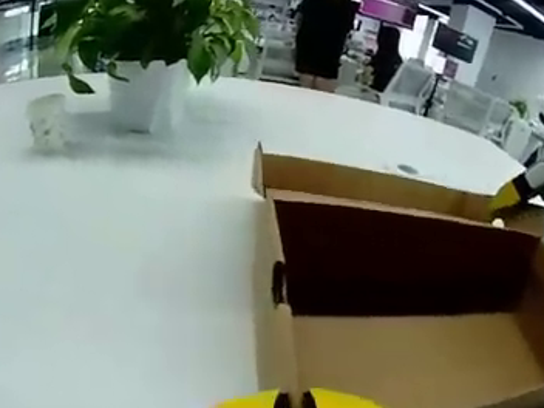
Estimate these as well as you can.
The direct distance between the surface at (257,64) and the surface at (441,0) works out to 507cm.
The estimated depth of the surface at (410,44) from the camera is 554cm.
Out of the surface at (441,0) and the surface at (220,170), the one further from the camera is the surface at (441,0).
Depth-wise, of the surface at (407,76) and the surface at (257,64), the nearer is the surface at (407,76).
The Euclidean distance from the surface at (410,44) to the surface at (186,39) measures 655cm.
